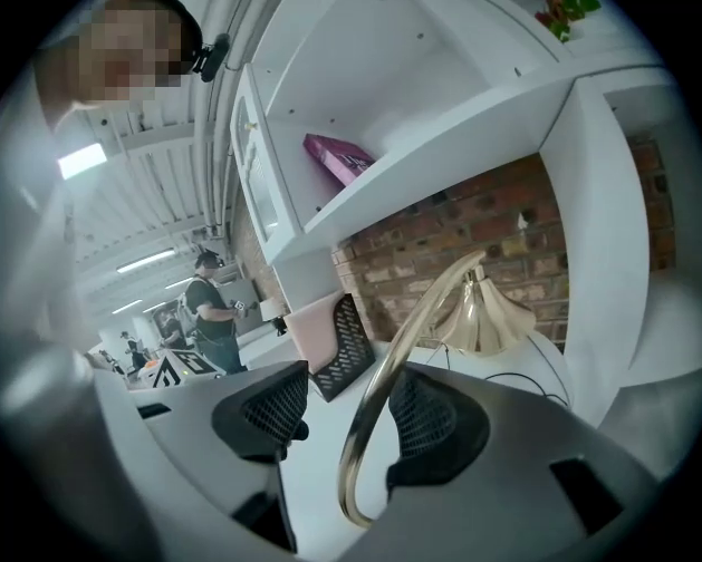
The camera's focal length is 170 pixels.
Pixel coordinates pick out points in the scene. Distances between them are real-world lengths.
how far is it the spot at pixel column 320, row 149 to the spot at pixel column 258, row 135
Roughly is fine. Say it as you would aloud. seventeen centimetres
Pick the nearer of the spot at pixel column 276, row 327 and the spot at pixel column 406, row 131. the spot at pixel column 406, row 131
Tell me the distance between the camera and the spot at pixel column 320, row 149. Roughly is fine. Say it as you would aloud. thirty-one centimetres
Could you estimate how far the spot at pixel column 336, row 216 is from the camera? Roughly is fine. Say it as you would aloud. twenty-eight centimetres
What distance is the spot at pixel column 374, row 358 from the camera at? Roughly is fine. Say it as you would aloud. sixty-six centimetres
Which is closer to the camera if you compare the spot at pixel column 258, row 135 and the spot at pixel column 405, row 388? the spot at pixel column 405, row 388
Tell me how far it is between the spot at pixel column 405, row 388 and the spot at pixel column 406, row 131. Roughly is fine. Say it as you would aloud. forty-eight centimetres
